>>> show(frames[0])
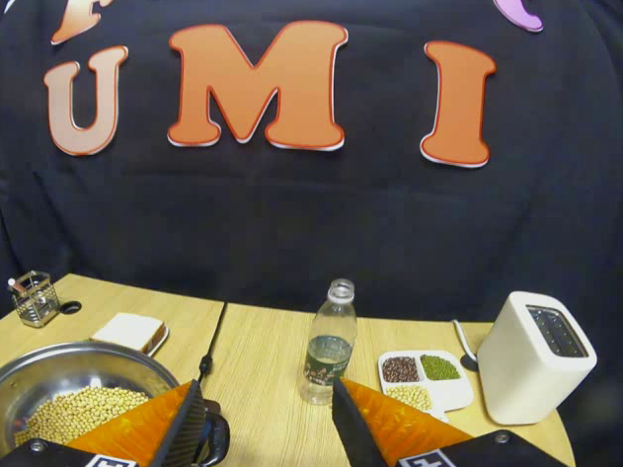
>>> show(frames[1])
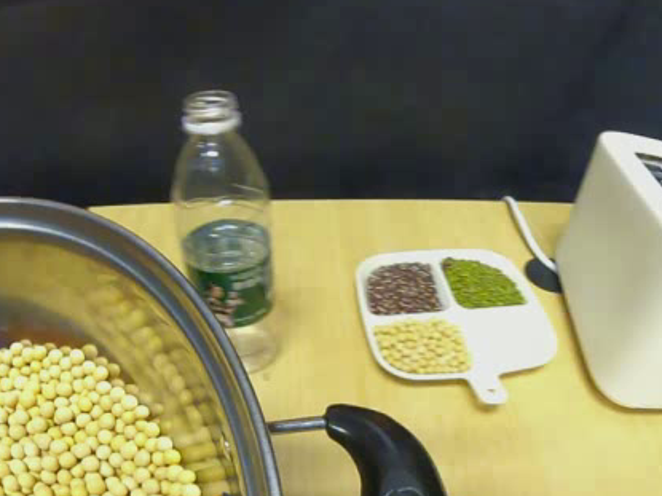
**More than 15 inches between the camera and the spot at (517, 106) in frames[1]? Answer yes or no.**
yes

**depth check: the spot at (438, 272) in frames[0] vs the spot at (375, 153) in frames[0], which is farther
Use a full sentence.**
Given the spot at (438, 272) in frames[0] and the spot at (375, 153) in frames[0], the farther one from the lens is the spot at (438, 272) in frames[0].

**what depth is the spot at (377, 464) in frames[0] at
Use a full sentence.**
The distance from the camera to the spot at (377, 464) in frames[0] is 2.8 inches.

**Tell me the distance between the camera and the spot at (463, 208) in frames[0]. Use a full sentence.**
Looking through the camera, the spot at (463, 208) in frames[0] is about 23.0 inches away.

